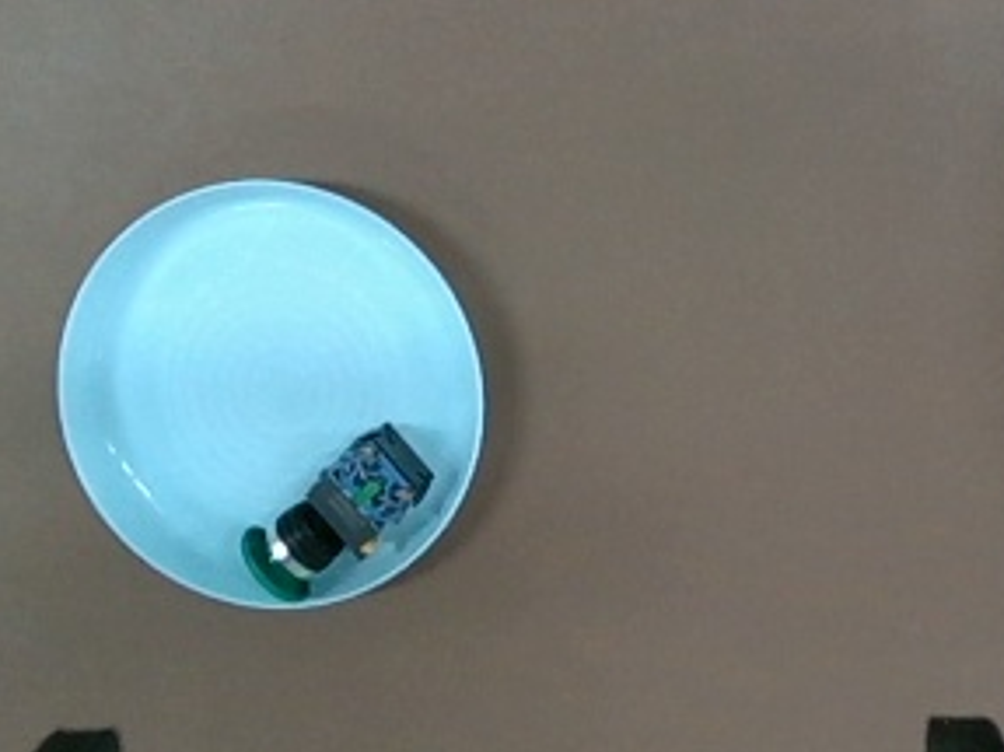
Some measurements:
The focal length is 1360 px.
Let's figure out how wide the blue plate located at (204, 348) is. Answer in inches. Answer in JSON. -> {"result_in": 7.4}
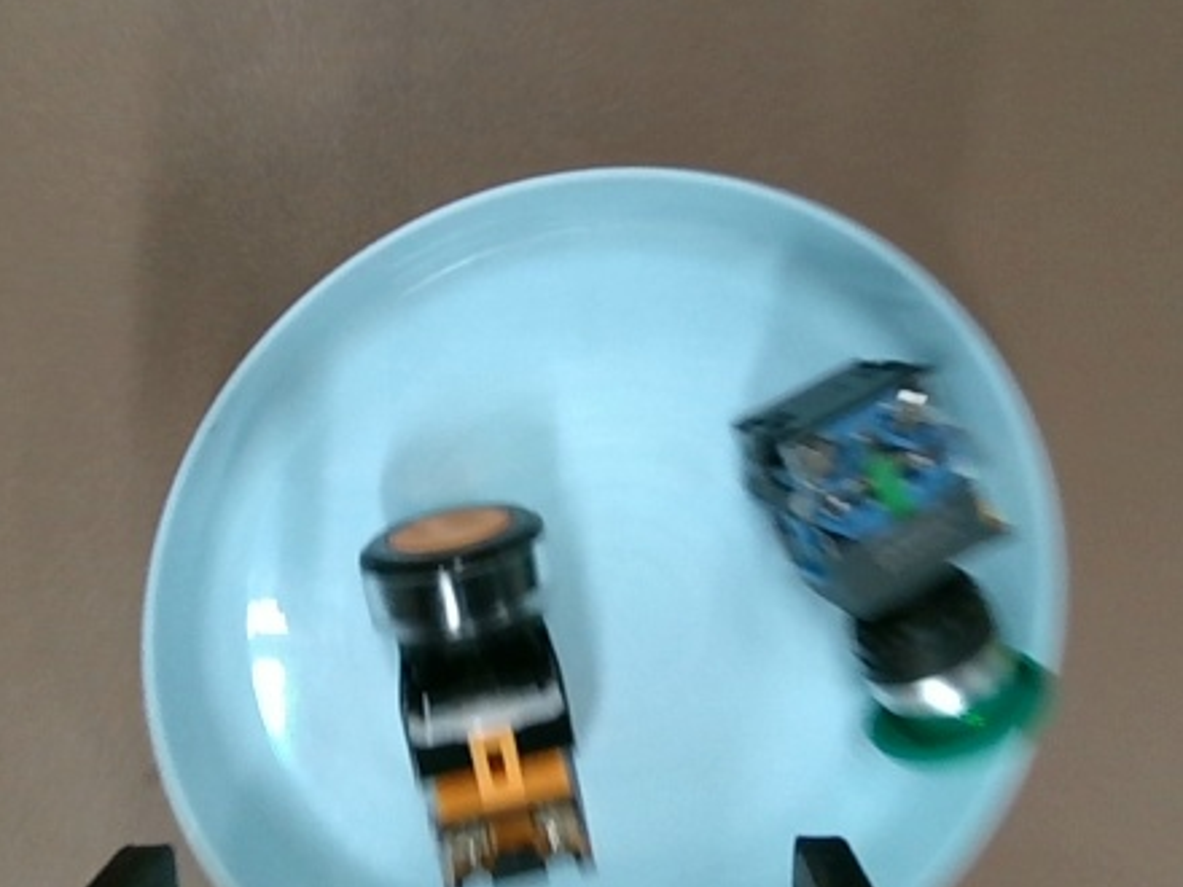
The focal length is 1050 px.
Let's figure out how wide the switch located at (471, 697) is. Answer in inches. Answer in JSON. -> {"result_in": 1.2}
